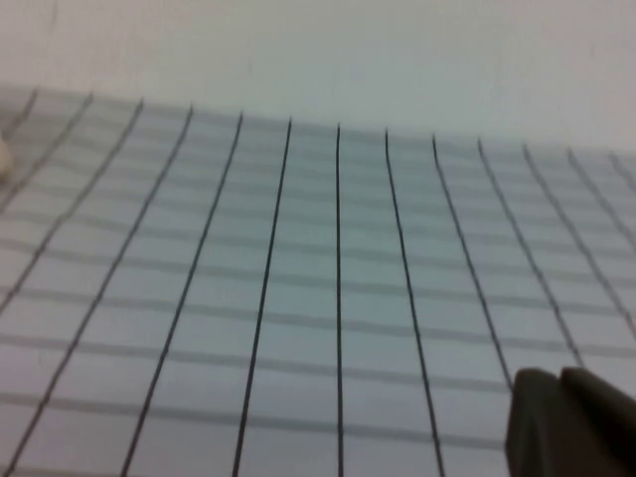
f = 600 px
* **lens-to-pixel (256,451) distance:** 29.9 cm
* **measured depth of pixel (85,155):** 50.8 cm
* **camera range to pixel (318,76):** 59.5 cm
* **viewer distance to pixel (490,432):** 33.1 cm
* **pixel (284,151) observed depth:** 56.9 cm
* **pixel (158,289) z-depth:** 38.6 cm
* **pixel (597,97) depth:** 62.5 cm
